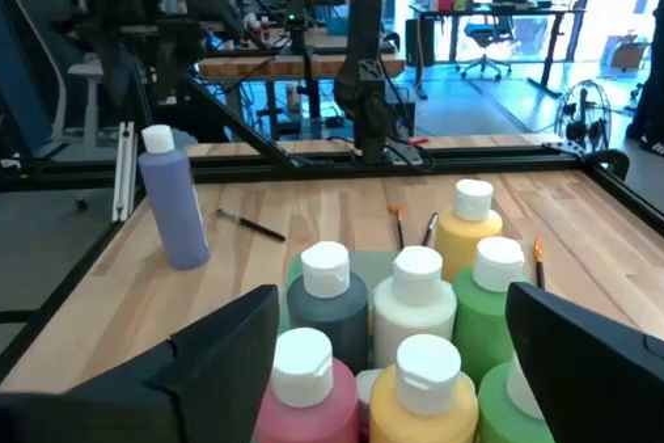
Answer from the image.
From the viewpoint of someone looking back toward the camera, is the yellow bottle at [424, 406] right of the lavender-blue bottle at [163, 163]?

No

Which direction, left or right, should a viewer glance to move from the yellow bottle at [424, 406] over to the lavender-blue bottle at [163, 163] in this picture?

Left

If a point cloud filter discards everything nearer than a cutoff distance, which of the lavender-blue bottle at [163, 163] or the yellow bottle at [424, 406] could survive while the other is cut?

The lavender-blue bottle

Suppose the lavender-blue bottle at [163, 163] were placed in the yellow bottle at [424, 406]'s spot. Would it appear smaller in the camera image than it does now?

No

